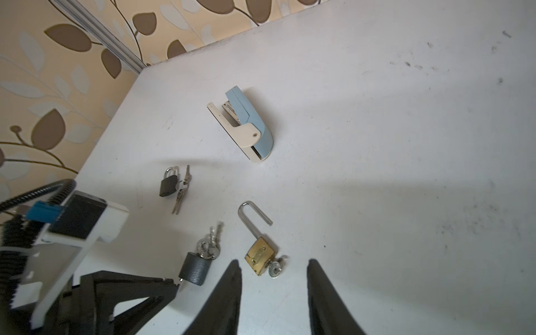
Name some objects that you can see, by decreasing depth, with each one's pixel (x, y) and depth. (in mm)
1. black padlock: [168, 186], 330 mm
2. silver key: [185, 182], 329 mm
3. blue and white stapler: [244, 124], 275 mm
4. silver key: [202, 248], 260 mm
5. silver key: [213, 251], 251 mm
6. black padlock: [194, 269], 238 mm
7. brass padlock: [261, 255], 213 mm
8. silver key: [275, 268], 209 mm

